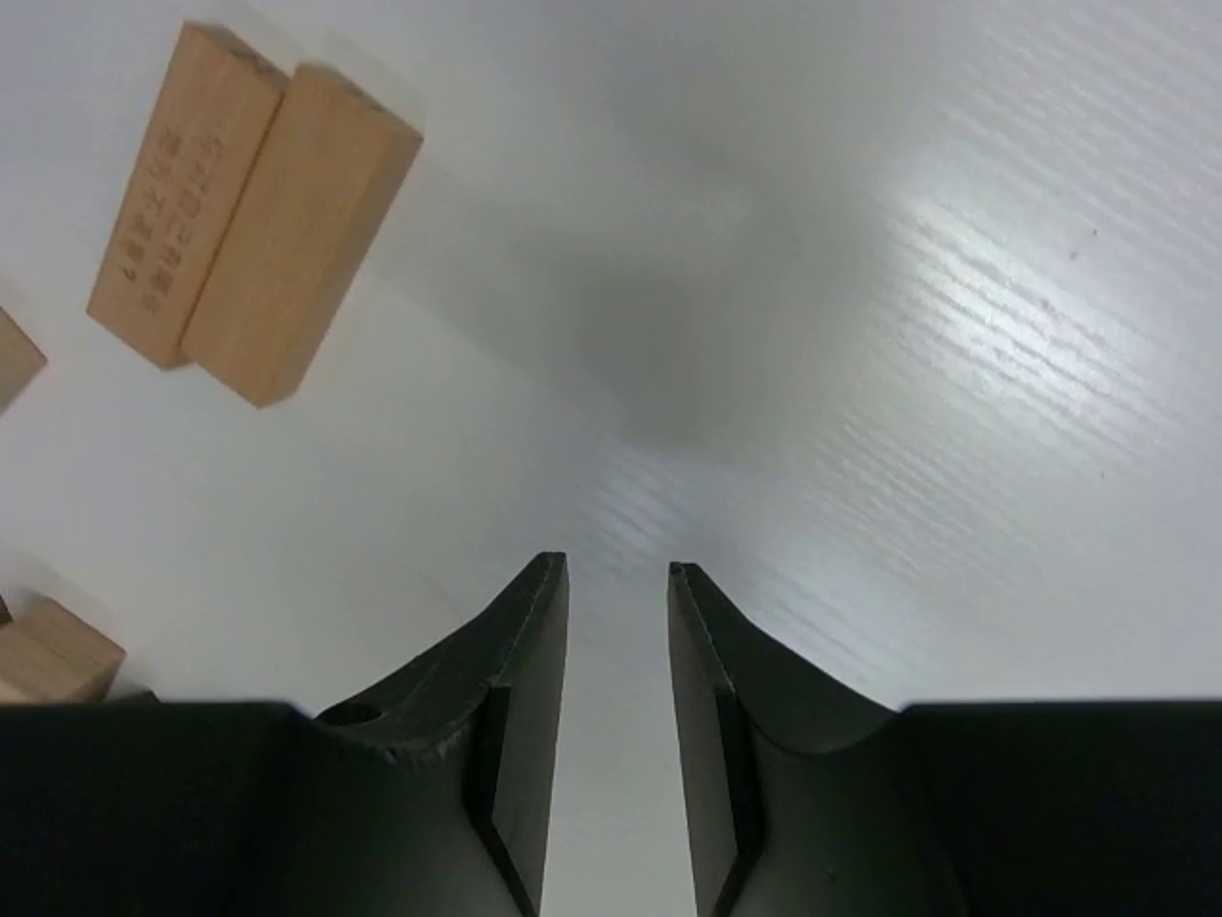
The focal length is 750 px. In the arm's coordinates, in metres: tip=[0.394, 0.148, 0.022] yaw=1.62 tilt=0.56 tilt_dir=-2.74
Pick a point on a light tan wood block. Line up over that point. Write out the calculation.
Light tan wood block: pixel (337, 153)
Going straight down, the gripper lands at: (644, 506)
Gap right in the picture: about -0.063 m
Gap up in the picture: about 0.080 m
Picture right, in the arm's axes = (cos(yaw), sin(yaw)) = (cos(1.62), sin(1.62)) = (-0.049, 0.999)
Picture up, in the arm's axes = (-sin(yaw), cos(yaw)) = (-0.999, -0.049)
Move = gap right * picture right + gap up * picture up = -0.063 * (-0.049, 0.999) + 0.080 * (-0.999, -0.049) = (-0.077, -0.067) m
Target = tip + move = (0.394, 0.148) + (-0.077, -0.067) = (0.317, 0.081) m
Length of the move = sqrt((-0.077)^2 + (-0.067)^2) = 0.102 m
Lined up already (within 0.02 m)? 0.102 >= 0.02, so no
